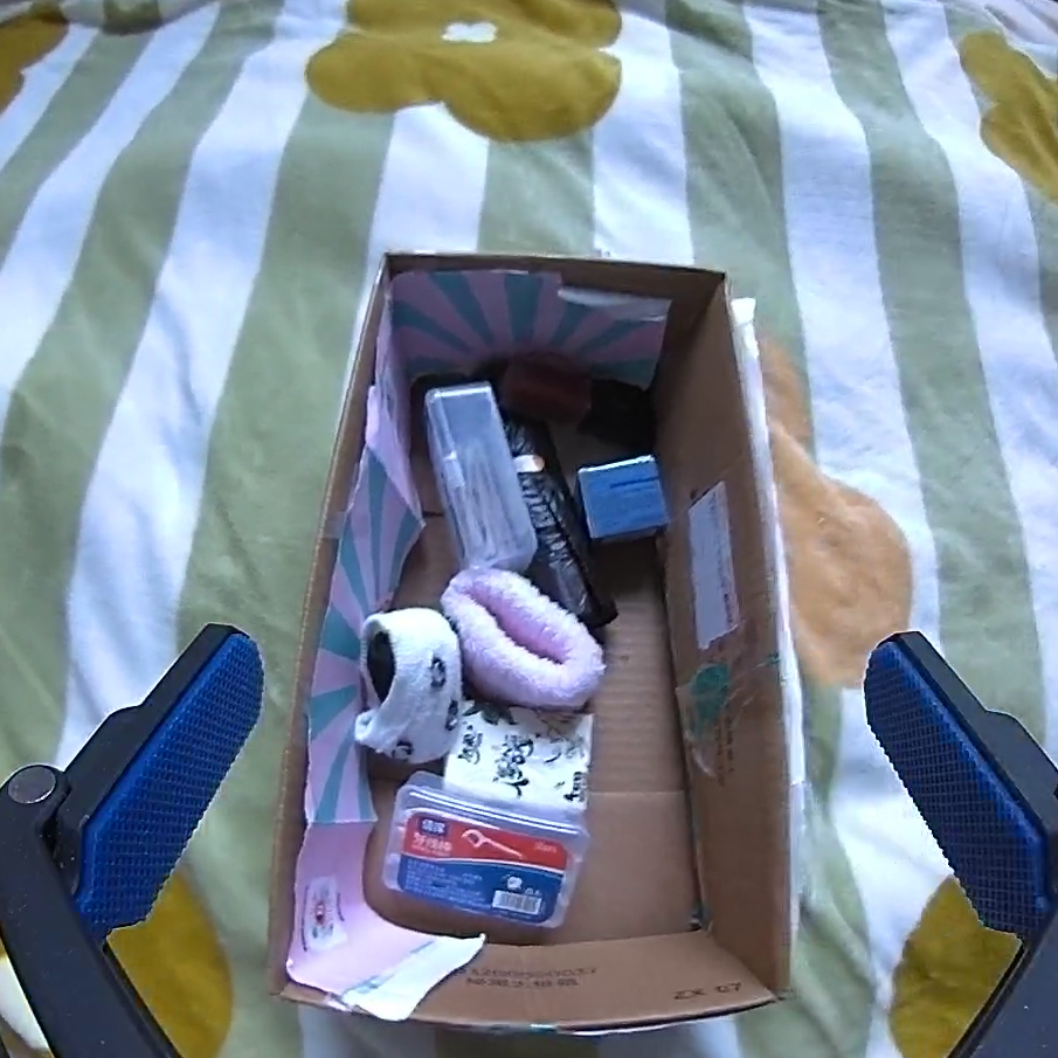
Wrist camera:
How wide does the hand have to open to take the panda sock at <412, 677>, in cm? 3.6 centimeters
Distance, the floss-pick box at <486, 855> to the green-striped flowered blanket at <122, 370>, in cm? 32.4 centimeters
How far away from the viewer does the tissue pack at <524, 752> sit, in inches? 10.5 inches
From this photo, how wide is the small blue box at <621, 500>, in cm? 3.8 centimeters
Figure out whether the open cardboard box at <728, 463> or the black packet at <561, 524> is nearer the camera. the open cardboard box
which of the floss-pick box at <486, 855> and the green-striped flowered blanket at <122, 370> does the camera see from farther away the green-striped flowered blanket
